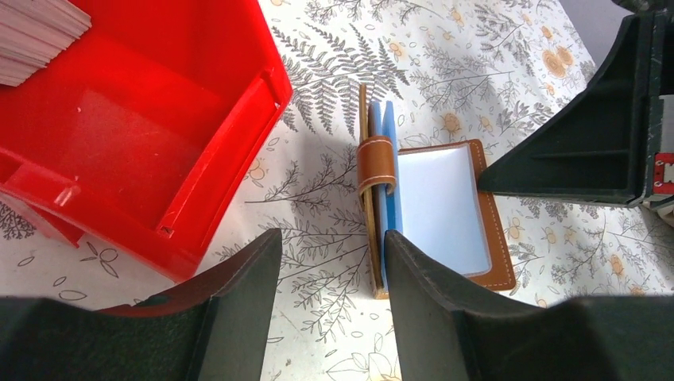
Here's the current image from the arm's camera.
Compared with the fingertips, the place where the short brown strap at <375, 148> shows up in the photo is higher.
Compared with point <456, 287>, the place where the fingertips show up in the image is higher.
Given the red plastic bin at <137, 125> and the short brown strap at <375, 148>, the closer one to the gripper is the short brown strap.
